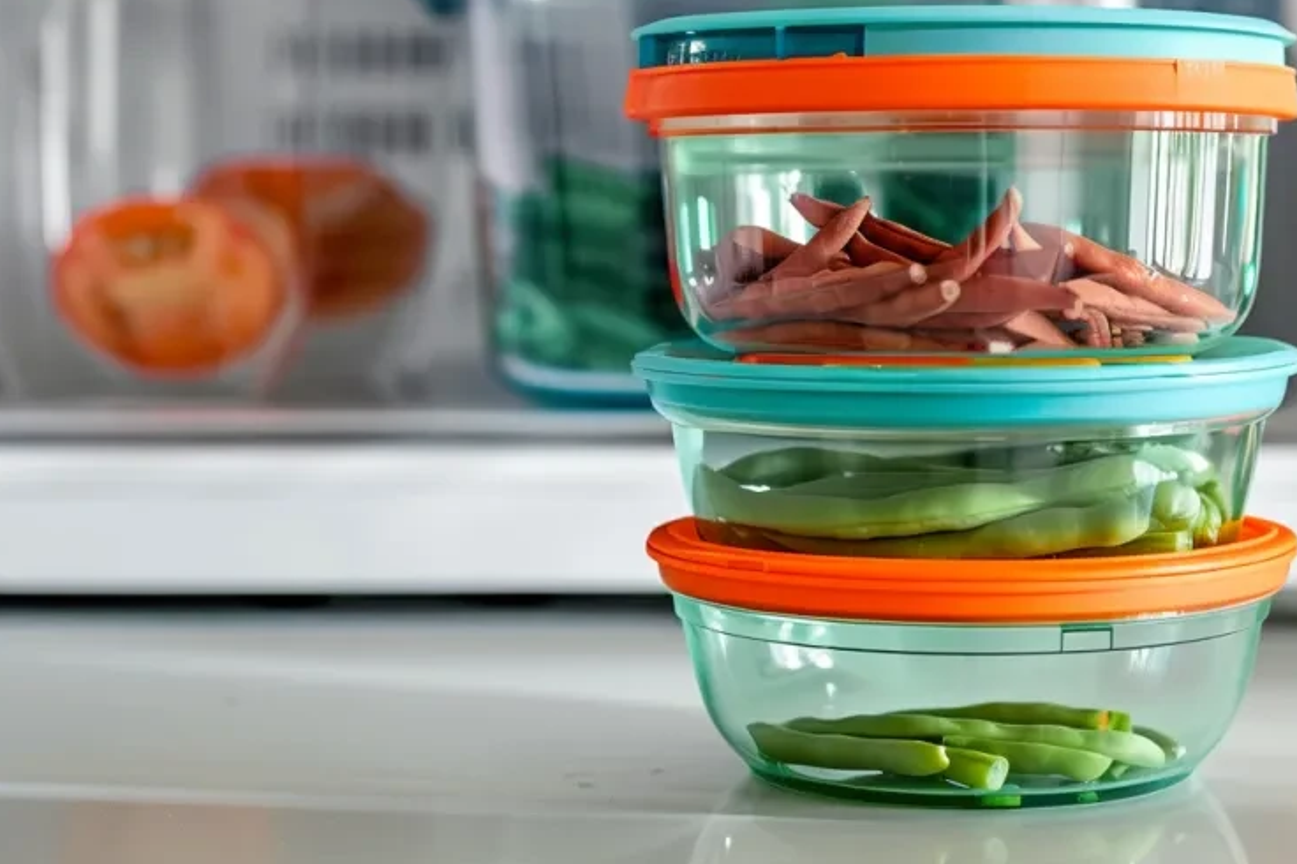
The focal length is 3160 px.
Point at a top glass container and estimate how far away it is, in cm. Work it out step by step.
Position in the image: (963, 175)
Opposite edges: (665, 175), (1260, 175)
Size in the image = 1260 − 665 = 595 px
True size ≈ 13.9 cm
Distance from the camera = focal length × true size ÷ size in the image = 3160 × 13.9 ÷ 595 = 73.8 cm
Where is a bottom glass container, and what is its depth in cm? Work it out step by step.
Position in the image: (973, 676)
Opposite edges: (698, 665), (1250, 665)
Size in the image = 1250 − 698 = 552 px
True size ≈ 12.9 cm
Distance from the camera = focal length × true size ÷ size in the image = 3160 × 12.9 ÷ 552 = 73.8 cm
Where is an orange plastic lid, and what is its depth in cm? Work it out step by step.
Position in the image: (963, 89)
Opposite edges: (628, 89), (1292, 83)
Size in the image = √((1292 − 628)² + (89 − 83)²) = 664 px
True size ≈ 15.4 cm
Distance from the camera = focal length × true size ÷ size in the image = 3160 × 15.4 ÷ 664 = 73.3 cm
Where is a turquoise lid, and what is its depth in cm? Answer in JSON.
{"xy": [968, 392], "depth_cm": 72.3}
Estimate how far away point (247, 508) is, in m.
0.970
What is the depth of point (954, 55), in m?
0.726
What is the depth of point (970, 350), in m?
0.732
